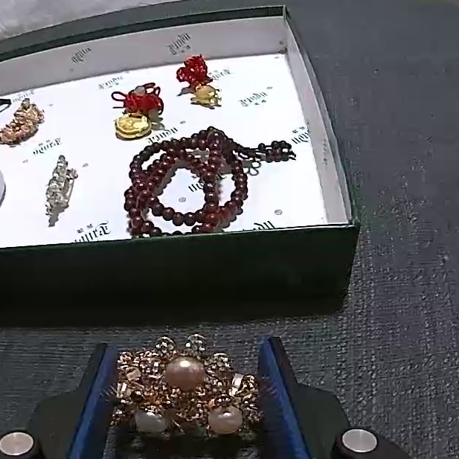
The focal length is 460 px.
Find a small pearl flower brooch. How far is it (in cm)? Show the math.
Pixel: (167, 390)
Edge pixels: (185, 340), (186, 434)
Size in the image = √((186 - 185)² + (434 - 340)²) = 94 px
Physical size ≈ 2.9 cm
Depth = focal length × physical size / size in the image = 460 × 2.9 / 94 = 14.2 cm
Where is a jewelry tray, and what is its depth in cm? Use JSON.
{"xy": [291, 242], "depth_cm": 13.9}
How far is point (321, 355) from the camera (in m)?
0.145
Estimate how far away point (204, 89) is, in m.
0.260
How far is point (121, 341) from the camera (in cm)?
16.2
